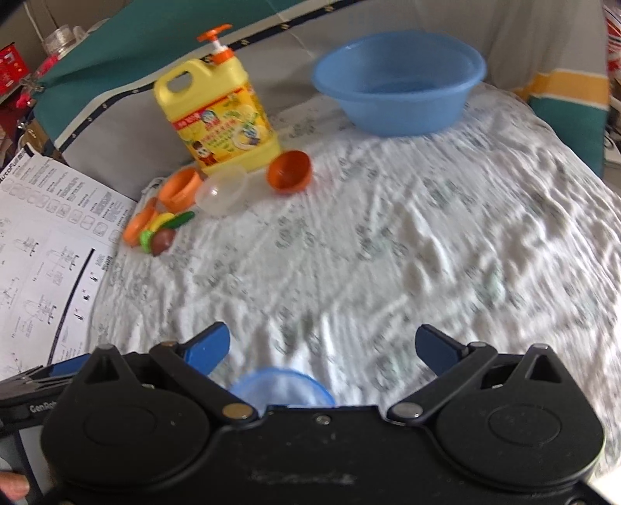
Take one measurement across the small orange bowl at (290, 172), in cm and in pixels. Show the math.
Actual span ≈ 6.6 cm
Edges: (266, 176), (312, 168)
Span in the image = sqrt((312 - 266)^2 + (176 - 168)^2) = 47 px
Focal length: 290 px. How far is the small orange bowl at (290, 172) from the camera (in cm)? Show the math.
Distance from the camera = focal length * actual span / span in the image = 290 * 6.6 / 47 = 40.7 cm
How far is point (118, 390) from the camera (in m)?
0.05
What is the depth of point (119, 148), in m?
0.57
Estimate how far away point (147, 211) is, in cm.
52.3
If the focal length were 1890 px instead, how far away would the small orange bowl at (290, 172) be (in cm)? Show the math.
Distance from the camera = focal length * actual span / span in the image = 1890 * 6.6 / 47 = 265.4 cm
